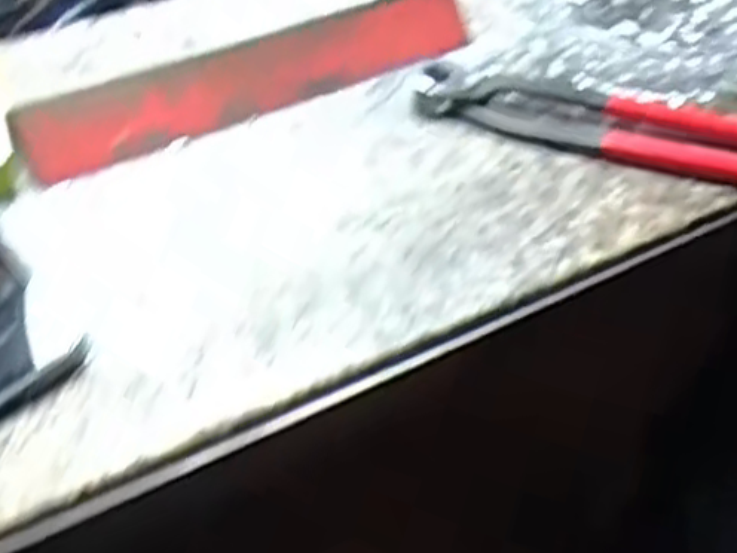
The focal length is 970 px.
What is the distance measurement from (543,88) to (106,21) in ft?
0.74

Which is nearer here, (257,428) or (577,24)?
(257,428)

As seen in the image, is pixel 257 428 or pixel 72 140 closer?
pixel 257 428

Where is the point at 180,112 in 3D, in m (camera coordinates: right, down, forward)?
(-0.090, -0.079, 0.473)

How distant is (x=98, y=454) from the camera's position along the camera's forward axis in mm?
348

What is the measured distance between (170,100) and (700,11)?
284 mm

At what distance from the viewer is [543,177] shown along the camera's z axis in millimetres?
455

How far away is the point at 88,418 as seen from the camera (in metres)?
0.35

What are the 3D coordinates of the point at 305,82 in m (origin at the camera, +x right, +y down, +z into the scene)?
(-0.032, -0.099, 0.502)

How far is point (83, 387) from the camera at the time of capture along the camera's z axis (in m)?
0.36

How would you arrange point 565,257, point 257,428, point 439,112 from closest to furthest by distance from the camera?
point 257,428 → point 565,257 → point 439,112

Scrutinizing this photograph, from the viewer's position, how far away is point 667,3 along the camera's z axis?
53.4 centimetres

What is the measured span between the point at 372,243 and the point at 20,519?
17.8cm

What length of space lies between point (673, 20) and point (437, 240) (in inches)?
7.83

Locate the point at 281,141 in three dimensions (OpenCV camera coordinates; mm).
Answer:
(-40, -62, 453)

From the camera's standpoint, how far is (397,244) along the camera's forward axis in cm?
42.0

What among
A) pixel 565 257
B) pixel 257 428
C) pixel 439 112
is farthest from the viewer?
pixel 439 112

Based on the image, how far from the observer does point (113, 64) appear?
486 mm

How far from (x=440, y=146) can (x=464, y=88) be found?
0.03 metres

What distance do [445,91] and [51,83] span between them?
188mm

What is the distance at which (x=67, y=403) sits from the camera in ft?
1.17

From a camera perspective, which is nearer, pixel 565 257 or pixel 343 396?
pixel 343 396

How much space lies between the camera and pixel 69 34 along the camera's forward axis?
0.50 meters
